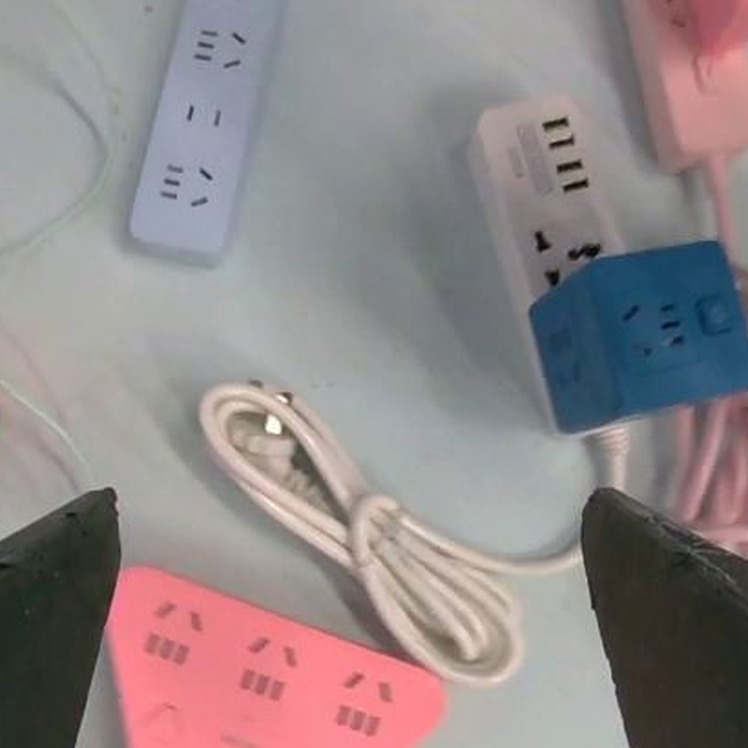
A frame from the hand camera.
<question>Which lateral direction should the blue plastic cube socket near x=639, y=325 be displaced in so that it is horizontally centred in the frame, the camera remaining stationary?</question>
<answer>left</answer>
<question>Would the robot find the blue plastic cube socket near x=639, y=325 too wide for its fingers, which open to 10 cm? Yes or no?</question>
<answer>no</answer>
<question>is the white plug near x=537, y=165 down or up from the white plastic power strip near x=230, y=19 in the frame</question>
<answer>down</answer>
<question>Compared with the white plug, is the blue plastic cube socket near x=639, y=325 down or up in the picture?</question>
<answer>down</answer>
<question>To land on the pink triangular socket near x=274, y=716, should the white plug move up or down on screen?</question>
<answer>down</answer>
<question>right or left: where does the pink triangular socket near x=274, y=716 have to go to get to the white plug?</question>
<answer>right</answer>
